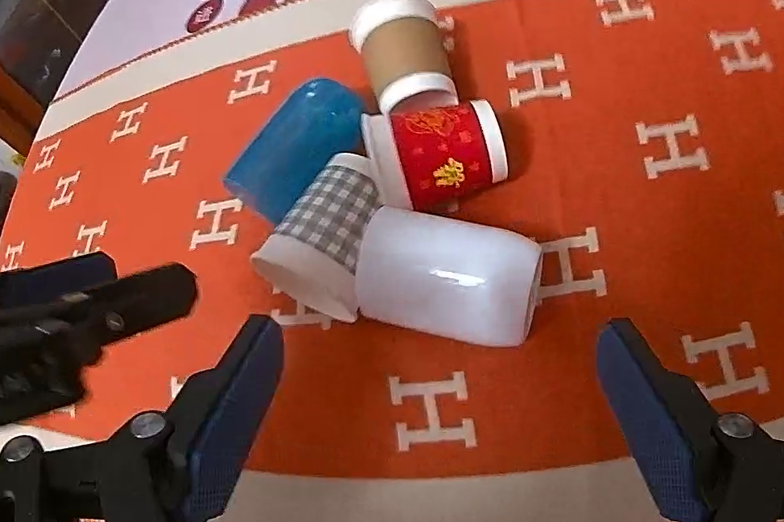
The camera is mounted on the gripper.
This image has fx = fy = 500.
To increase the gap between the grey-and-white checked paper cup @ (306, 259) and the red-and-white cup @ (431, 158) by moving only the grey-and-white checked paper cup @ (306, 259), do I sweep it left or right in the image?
left
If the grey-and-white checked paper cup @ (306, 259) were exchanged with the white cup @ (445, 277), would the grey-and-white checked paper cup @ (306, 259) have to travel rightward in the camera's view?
yes
